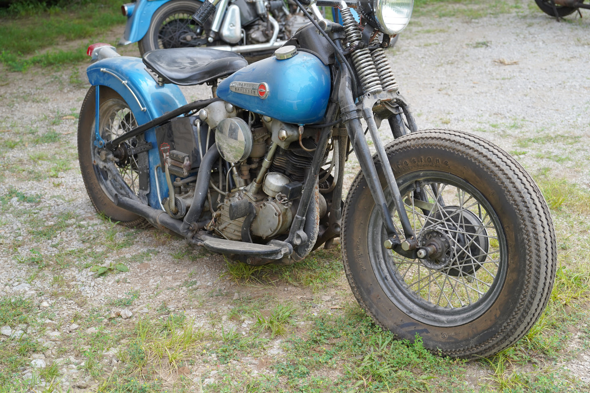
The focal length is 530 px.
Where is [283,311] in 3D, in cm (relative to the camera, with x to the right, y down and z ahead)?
(-6, 60, 276)

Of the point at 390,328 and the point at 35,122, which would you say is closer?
the point at 390,328

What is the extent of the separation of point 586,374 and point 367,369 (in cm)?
95

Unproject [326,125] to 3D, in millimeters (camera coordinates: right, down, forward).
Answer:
(151, -336, 2504)

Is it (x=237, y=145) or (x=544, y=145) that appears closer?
(x=237, y=145)

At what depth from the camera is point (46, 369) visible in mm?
2369

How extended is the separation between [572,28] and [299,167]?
8.21 meters

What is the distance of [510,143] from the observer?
16.0 feet

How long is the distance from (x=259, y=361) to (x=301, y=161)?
1012 mm

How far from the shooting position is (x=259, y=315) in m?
2.73

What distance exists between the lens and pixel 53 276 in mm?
3201

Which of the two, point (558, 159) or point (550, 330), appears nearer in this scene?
point (550, 330)

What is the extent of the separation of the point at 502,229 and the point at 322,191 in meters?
1.06

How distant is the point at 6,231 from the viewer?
3.74 meters

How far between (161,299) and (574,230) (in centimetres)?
266

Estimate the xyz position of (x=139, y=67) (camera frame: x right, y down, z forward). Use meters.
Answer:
(-1.02, -0.85, 3.45)

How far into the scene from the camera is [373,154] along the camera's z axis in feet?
8.23

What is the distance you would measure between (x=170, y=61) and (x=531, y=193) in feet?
6.90

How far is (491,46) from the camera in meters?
8.25

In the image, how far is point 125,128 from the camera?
3713mm

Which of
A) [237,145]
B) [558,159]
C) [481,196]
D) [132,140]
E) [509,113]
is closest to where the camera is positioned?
[481,196]

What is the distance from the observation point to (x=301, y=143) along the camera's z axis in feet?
8.60

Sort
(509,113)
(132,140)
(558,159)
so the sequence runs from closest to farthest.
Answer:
(132,140) → (558,159) → (509,113)
